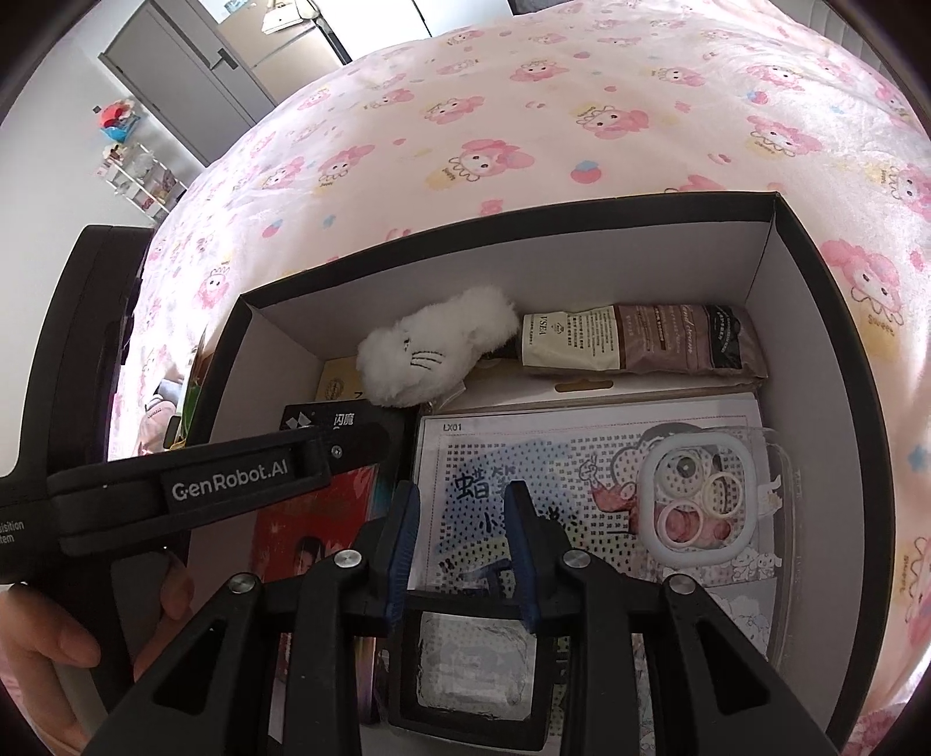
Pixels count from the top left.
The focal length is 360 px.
Prompt: Edge to edge, how wide is the white fluffy cat toy?
Response: 41 millimetres

Prompt: The white fluffy cat toy length?
Response: 84 millimetres

Prompt: Tell me how far into the scene the white fluffy cat toy sits, measured from the camera.
Response: 165 millimetres

